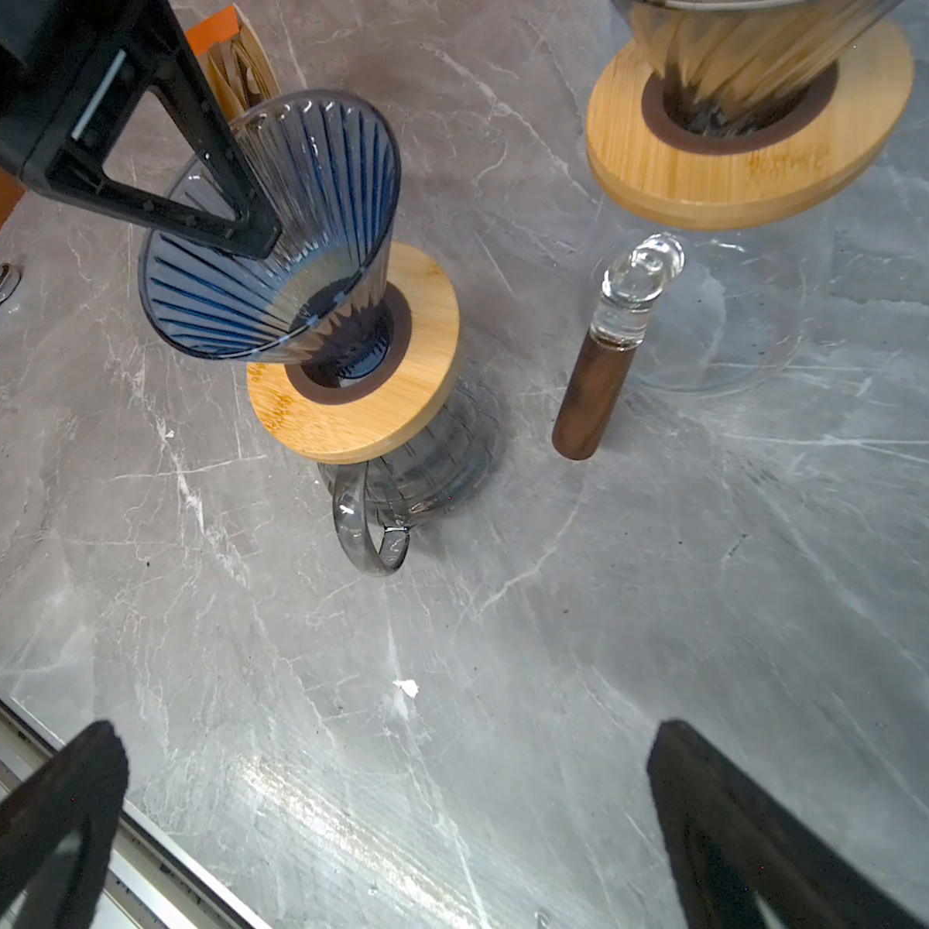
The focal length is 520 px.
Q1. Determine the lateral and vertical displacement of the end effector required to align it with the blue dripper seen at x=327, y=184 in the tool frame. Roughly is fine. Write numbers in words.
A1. left two centimetres, up eight centimetres

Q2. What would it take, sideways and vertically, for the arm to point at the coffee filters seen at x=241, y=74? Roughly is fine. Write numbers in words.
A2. left ten centimetres, up fourteen centimetres

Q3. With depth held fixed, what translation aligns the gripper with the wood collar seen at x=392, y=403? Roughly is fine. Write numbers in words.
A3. right zero centimetres, up one centimetre

